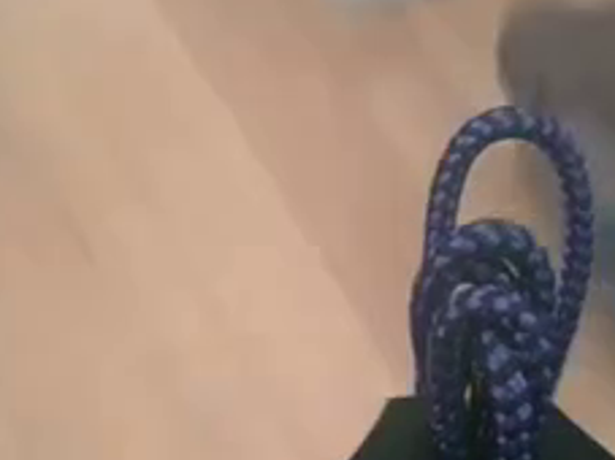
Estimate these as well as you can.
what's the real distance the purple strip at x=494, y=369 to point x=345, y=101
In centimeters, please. 26.8 centimeters
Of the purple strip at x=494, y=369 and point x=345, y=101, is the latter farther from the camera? yep
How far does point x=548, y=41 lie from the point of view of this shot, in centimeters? 35.8 centimeters
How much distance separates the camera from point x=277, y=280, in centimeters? 33.8 centimeters
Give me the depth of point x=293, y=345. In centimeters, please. 33.4 centimeters
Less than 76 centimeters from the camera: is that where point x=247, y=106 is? yep
